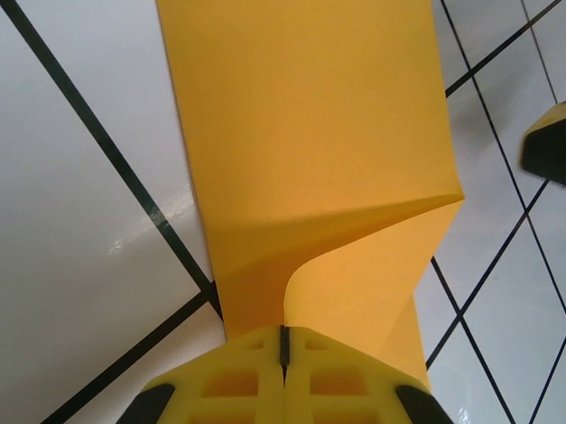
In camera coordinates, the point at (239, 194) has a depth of 4.8 inches.
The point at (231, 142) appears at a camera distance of 4.8 inches.
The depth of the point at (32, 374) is 3.5 inches.
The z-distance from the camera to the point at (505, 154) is 9.0 inches.
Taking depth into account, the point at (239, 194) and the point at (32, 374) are 3.0 inches apart.
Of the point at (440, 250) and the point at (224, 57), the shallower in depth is the point at (224, 57).
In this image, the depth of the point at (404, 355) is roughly 6.4 inches.
